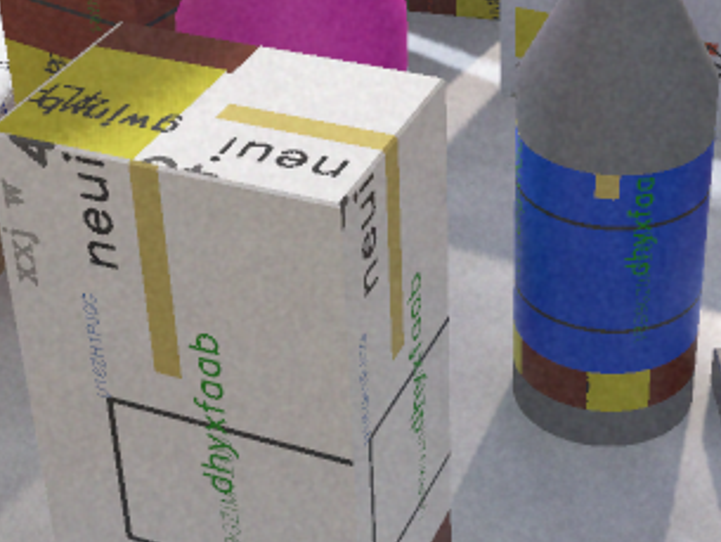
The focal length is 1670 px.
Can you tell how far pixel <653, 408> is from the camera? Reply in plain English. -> Roughly 21.7 inches from the viewpoint.
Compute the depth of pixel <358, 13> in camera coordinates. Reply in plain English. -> I'd say 18.7 inches.
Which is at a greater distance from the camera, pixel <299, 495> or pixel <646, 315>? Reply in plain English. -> I think pixel <646, 315>.
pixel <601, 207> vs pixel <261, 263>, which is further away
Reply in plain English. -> Pixel <601, 207>, by depth.
